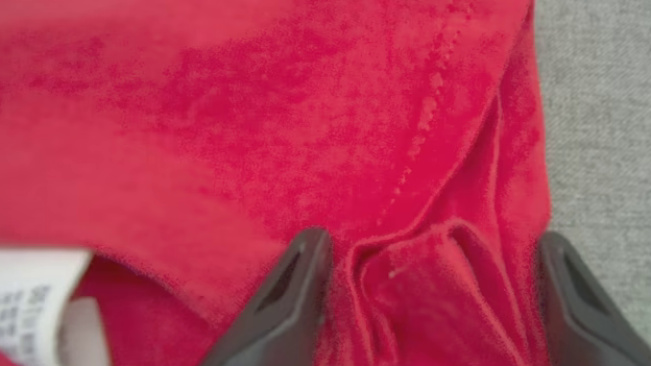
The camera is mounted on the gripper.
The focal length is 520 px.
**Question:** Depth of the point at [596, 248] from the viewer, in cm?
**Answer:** The camera is 9.5 cm from the point at [596, 248].

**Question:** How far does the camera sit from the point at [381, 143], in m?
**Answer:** Somewhere near 0.107 m.

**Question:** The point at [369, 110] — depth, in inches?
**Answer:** Roughly 4.3 in from the viewpoint.

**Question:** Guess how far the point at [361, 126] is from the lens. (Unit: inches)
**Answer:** I'd estimate 4.3 in.

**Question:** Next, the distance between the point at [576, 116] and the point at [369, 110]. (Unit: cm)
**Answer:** roughly 4.7 cm

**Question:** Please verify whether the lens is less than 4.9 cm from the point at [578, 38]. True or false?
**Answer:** False

